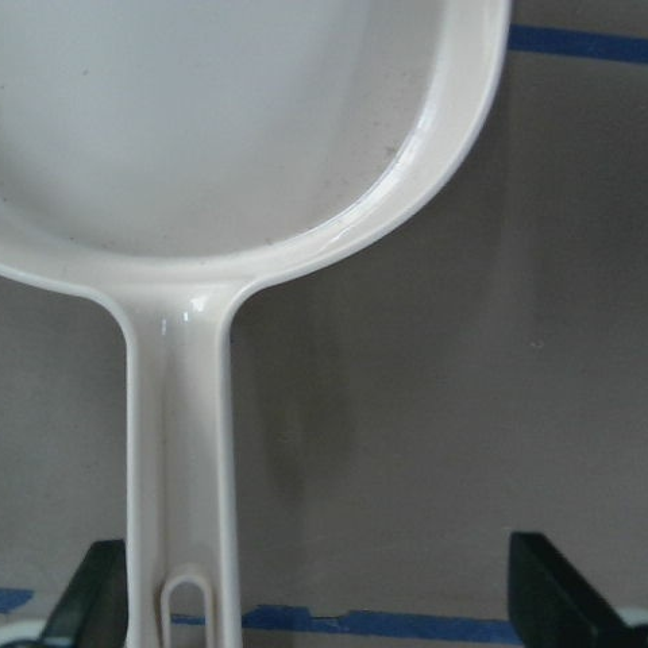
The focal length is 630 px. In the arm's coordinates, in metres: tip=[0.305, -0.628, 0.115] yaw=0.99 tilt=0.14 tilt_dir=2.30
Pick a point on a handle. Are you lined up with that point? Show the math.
Handle: pixel (180, 532)
Where the gripper would land: (284, 460)
Offset right in the image ≈ -0.041 m
Offset up in the image ≈ -0.014 m
Image right, in the arm's axes = (cos(yaw), sin(yaw)) = (cos(0.99), sin(0.99)) = (0.549, 0.836)
Image up, in the arm's axes = (-sin(yaw), cos(yaw)) = (-0.836, 0.549)
Move = offset right × image right + offset up × image up = -0.041 × (0.549, 0.836) + (-0.014) × (-0.836, 0.549) = (-0.011, -0.042) m
New position = tip + move = (0.305, -0.628) + (-0.011, -0.042) = (0.294, -0.670) m
Length of the move = √((-0.011)² + (-0.042)²) = 0.043 m
Lined up (within 0.02 m)? 0.043 ≥ 0.02, so no
